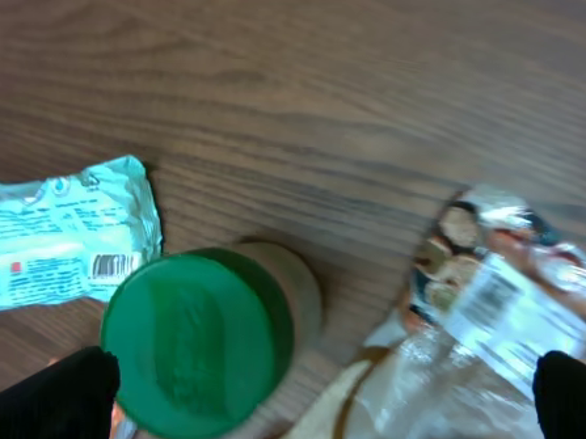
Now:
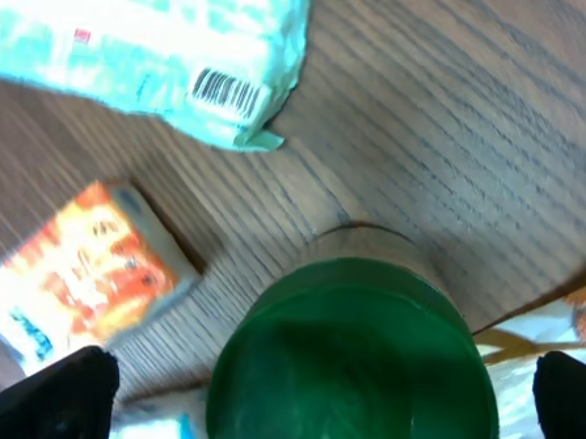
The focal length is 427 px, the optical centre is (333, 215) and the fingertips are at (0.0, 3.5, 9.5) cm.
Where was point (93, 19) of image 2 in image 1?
[19, 252]
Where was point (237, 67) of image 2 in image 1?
[114, 248]
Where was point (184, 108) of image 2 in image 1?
[91, 287]
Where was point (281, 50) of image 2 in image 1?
[138, 225]
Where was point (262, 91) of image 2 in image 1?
[135, 256]
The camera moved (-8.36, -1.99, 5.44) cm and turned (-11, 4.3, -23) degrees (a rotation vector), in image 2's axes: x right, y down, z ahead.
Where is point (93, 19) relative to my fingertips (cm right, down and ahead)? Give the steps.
Match in image 1: (19, 252)
Lens distortion: small
Corrected for the turn = (19, 252) rotated by (11, -4.3, 23) degrees = (-15, 27)
Shift in x = -15 - 93 = -108 px
Pixels from centre = -15 - 333 = -348 px
Depth = (focal length × move right - pixels from centre × move ahead) / shift = (427 × (-8.36) - (-348) × 5.44) / (-108) = (-3569.72 - (-1893.12)) / (-108) = -1676.6 / (-108) = 15.5 cm
Right of the camera ≈ -8.8 cm
Down from the camera ≈ -7.3 cm
From the fingertips = (right, down, depth) - fingertips = (-8.8, -7.3, 15.5) - (0.0, 3.5, 9.5) = (-8.8, -10.8, 6.0) cm
Would closing now pinch that exact spot? no
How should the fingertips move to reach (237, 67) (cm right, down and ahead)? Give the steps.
Match in image 1: (114, 248)
Lens distortion: small
Corrected for the turn = (114, 248) rotated by (11, -4.3, 23) degrees = (88, 66)
Shift in x = 88 - 237 = -149 px
Pixels from centre = 88 - 333 = -245 px
Depth = (focal length × move right - pixels from centre × move ahead) / shift = (427 × (-8.36) - (-245) × 5.44) / (-149) = (-3569.72 - (-1332.8)) / (-149) = -2236.92 / (-149) = 15.0 cm
Right of the camera = (x - centre x) × depth / focal length = (237 - 333) × 15.0 / 427 = -3.4 cm
Down from the camera = (y - centre y) × depth / focal length = (67 - 215) × 15.0 / 427 = -5.2 cm
From the fingertips = (right, down, depth) - fingertips = (-3.4, -5.2, 15.0) - (0.0, 3.5, 9.5) = (-3.4, -8.7, 5.5) cm
Would closing now pinch that exact spot? no
